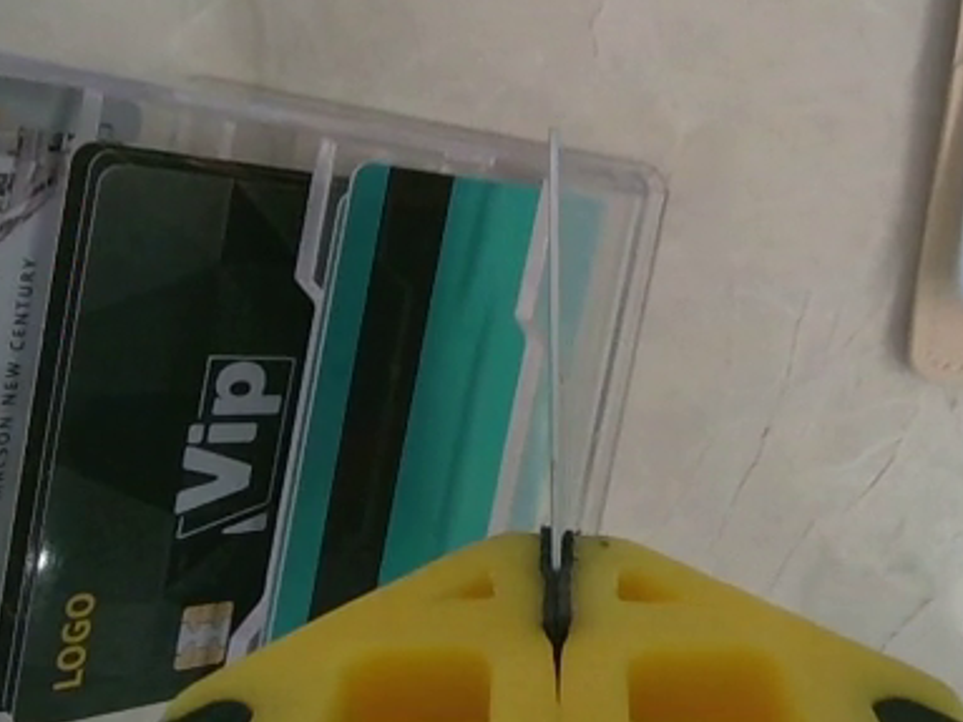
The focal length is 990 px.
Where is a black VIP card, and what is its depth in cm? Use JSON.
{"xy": [179, 313], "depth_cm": 14.8}
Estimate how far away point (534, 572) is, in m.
0.081
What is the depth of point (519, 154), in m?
0.189
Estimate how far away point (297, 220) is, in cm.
15.7
